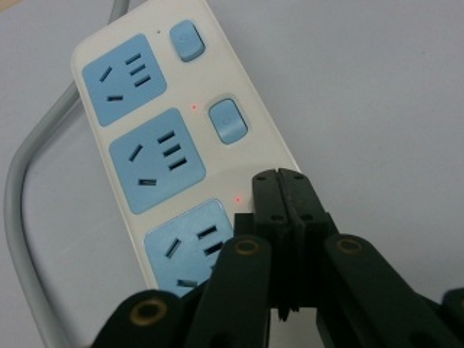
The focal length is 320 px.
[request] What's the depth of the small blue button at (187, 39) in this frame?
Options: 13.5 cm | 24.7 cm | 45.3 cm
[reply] 13.5 cm
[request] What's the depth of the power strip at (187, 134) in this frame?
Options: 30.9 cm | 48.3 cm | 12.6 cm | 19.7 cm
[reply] 12.6 cm
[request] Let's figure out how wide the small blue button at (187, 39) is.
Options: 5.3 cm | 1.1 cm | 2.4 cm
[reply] 1.1 cm
